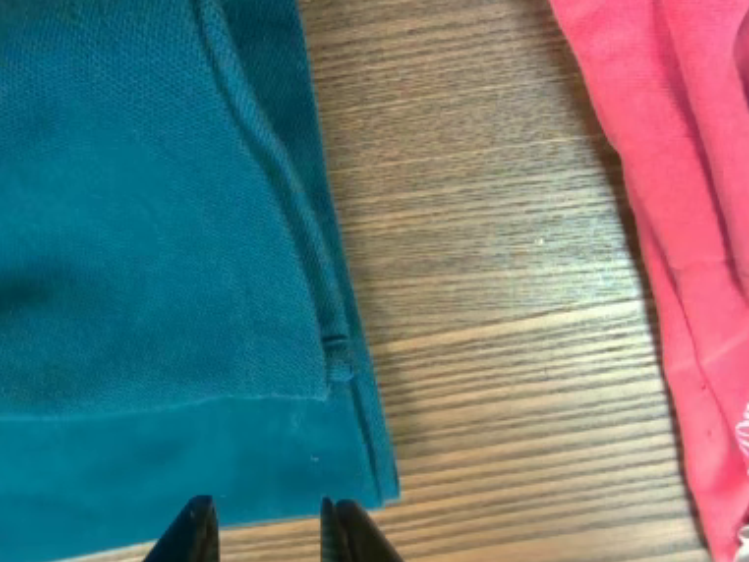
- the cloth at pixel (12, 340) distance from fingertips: 11.0 centimetres
